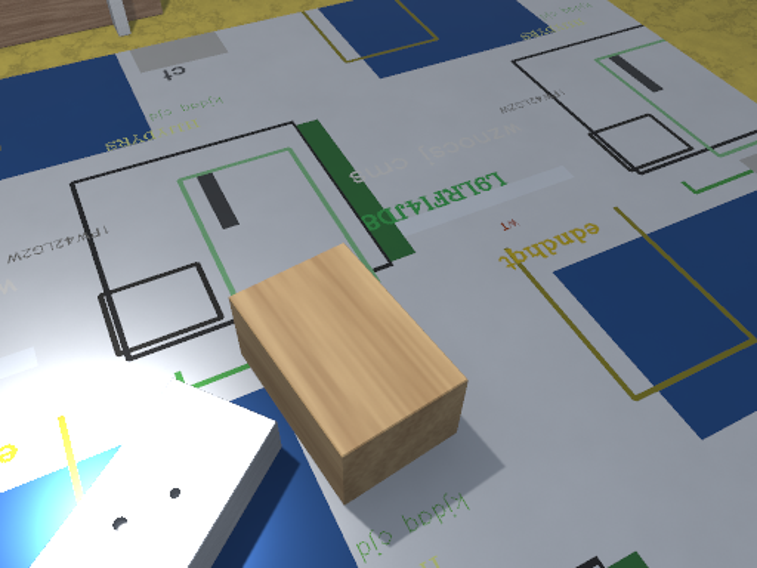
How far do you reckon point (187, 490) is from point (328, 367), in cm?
7.7

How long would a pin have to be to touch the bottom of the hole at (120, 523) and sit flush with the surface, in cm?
0.4

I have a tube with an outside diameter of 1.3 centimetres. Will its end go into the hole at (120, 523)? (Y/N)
N

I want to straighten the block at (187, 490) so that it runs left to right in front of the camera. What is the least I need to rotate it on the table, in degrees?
66

